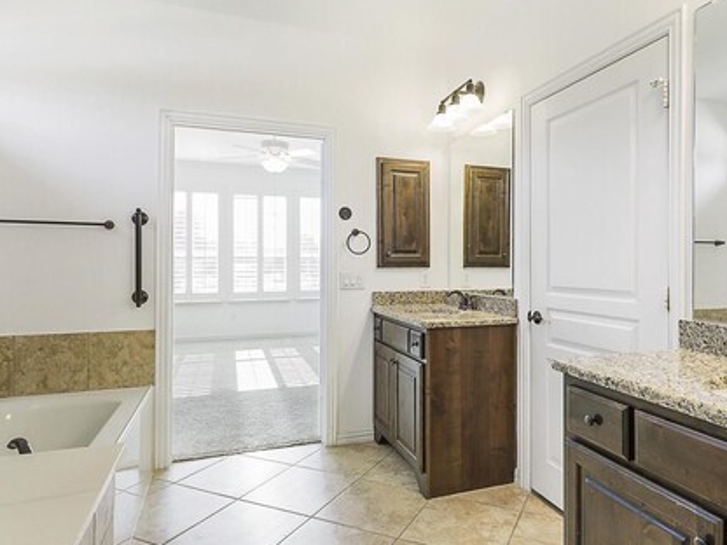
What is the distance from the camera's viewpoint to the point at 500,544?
2.12 meters

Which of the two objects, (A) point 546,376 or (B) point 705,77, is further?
(A) point 546,376

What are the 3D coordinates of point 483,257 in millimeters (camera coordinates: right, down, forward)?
(799, -98, 3148)

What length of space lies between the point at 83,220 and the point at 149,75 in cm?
93

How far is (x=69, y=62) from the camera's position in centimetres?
293

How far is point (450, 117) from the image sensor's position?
3131 millimetres

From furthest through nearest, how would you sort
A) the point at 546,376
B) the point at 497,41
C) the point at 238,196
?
the point at 238,196
the point at 497,41
the point at 546,376

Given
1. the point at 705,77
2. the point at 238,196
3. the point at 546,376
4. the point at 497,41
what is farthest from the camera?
the point at 238,196

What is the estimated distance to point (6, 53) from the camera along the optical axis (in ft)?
9.35

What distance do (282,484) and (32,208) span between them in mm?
2048

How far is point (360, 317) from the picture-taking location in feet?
11.1

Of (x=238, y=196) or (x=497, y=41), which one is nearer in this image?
(x=497, y=41)

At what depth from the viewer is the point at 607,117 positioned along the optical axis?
78.5 inches

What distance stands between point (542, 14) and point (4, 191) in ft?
9.93

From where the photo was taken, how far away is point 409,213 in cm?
343

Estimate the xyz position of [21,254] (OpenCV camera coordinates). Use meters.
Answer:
(-1.84, -0.11, 2.93)

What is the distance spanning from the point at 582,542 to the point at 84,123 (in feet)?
10.4

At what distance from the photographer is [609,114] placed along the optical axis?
198cm

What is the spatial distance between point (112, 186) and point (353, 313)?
163cm

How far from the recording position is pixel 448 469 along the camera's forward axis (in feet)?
8.45

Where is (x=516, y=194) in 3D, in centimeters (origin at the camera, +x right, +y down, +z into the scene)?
(87, -44, 268)

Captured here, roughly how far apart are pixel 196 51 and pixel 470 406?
8.70ft

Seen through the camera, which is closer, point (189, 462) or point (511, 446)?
point (511, 446)
